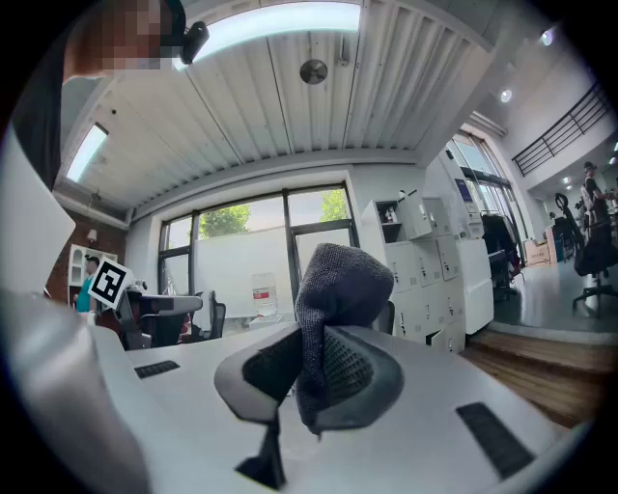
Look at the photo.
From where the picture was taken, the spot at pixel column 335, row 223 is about 2.18 m away.
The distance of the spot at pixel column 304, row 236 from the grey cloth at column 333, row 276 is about 2.18 m.
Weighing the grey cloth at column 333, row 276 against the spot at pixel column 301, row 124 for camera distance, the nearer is the grey cloth at column 333, row 276.
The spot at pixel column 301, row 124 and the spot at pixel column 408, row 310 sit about 2.43 m from each other.
